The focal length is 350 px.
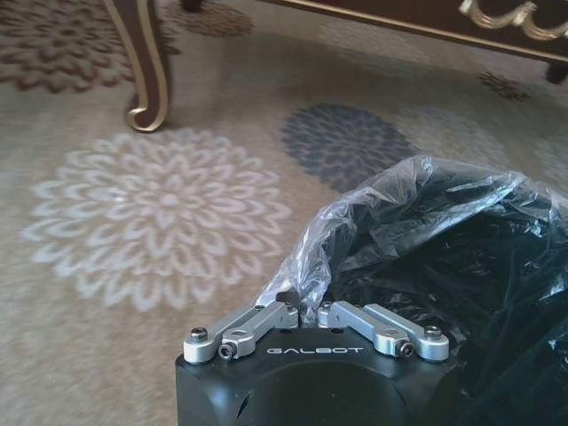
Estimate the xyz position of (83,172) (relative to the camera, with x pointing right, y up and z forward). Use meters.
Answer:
(-0.385, 0.087, 0.663)

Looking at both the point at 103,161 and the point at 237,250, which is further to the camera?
the point at 103,161

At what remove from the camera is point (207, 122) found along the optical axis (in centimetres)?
83.5

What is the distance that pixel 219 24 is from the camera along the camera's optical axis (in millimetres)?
1202

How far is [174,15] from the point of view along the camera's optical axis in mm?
1173

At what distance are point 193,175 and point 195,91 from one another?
0.314 m

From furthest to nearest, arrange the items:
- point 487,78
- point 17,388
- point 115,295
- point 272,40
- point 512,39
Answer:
1. point 487,78
2. point 272,40
3. point 512,39
4. point 115,295
5. point 17,388

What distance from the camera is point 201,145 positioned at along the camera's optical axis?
0.781 m

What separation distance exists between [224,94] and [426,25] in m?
0.517

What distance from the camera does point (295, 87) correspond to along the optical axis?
102.8cm

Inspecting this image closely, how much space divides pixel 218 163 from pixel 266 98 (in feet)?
1.018

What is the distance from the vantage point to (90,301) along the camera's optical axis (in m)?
0.510

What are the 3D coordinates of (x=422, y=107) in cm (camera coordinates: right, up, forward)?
(43.9, 35.3, 111.3)

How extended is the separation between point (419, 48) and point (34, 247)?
59.54 inches

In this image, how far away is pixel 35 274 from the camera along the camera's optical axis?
0.518m

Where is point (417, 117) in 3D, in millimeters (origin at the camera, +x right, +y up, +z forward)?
(403, 308, 1064)

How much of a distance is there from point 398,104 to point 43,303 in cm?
103.5

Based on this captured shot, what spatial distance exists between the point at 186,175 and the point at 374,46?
3.389 ft

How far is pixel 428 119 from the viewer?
1.068m

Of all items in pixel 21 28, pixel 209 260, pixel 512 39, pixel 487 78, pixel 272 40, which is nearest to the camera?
pixel 209 260

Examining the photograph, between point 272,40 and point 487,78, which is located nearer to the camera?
point 272,40

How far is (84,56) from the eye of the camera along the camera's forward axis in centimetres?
91.0

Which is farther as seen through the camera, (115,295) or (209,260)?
(209,260)
